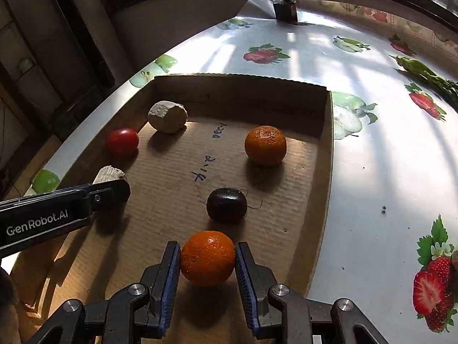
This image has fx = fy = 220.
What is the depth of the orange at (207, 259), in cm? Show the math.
Real span ≈ 3.0 cm
Opposite edges: (207, 230), (207, 286)
Apparent span = 286 - 230 = 56 px
Distance from the camera = focal length · real span / apparent span = 220 · 3.0 / 56 = 11.8 cm
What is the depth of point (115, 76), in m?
1.524
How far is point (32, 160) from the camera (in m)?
1.177
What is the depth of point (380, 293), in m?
0.098
